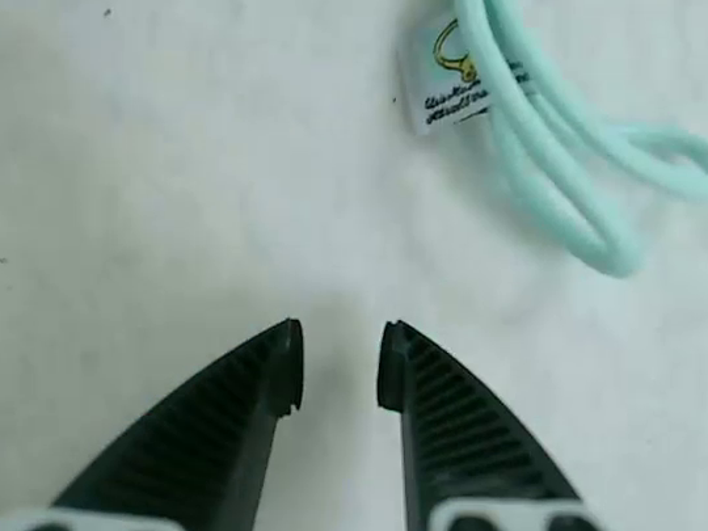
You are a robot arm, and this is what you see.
Pixel [327, 83] — depth, in millimetres?
about 173 mm

Could you estimate how far pixel [53, 248] is from the camera, in millimetres?
about 162 mm

How much distance separates the camera from pixel [278, 104], in millimetres?
about 171 mm

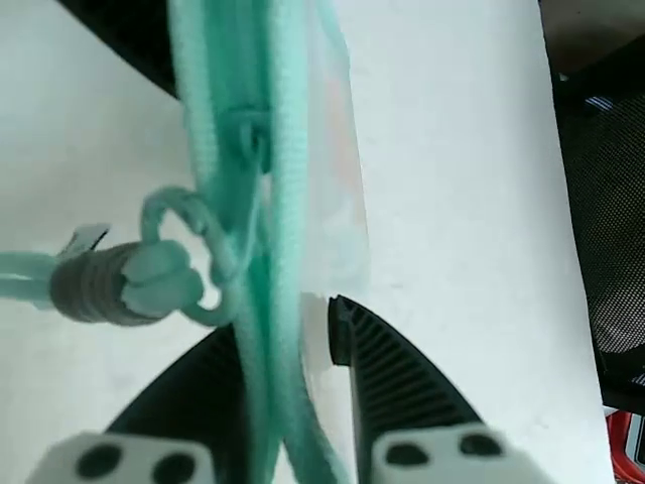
Pixel [159, 68] — depth, in millimetres?
about 102 mm

Could you estimate how far pixel [517, 15] is from the camera, in millimetres?
about 446 mm

How much distance separates the camera from pixel [362, 275], in millimetres?
about 296 mm

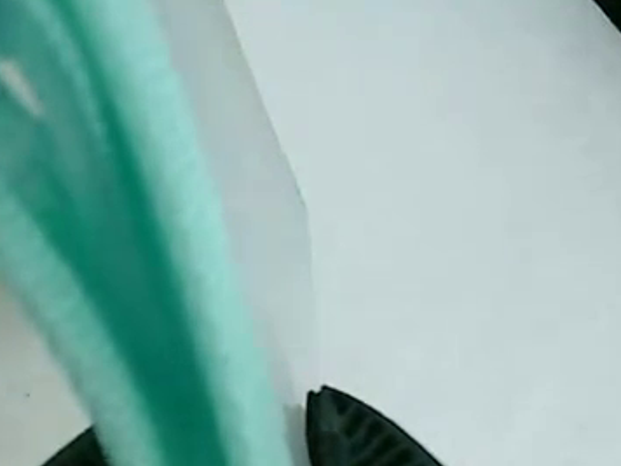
Pixel [353, 297] — depth, in millimetres?
about 366 mm

Could you estimate how far pixel [18, 437] is from the camera, in millimetres?
about 278 mm

How much distance separates the camera from pixel [49, 374], in millimetres?
about 293 mm

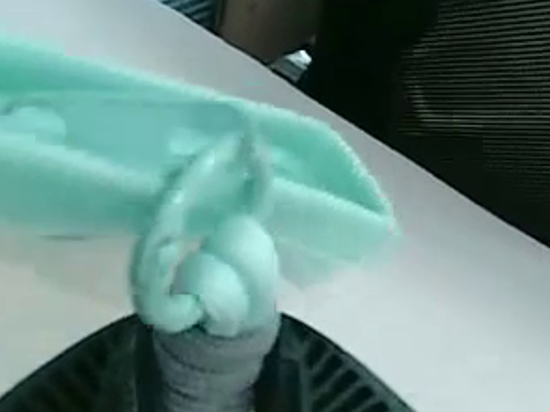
Pixel [64, 194] — depth, in millimetres?
about 117 mm

Could you estimate how far pixel [202, 401] is from the camera, in millimetres?
about 122 mm

How much distance separates the camera from pixel [92, 371], in millimetres?
about 113 mm

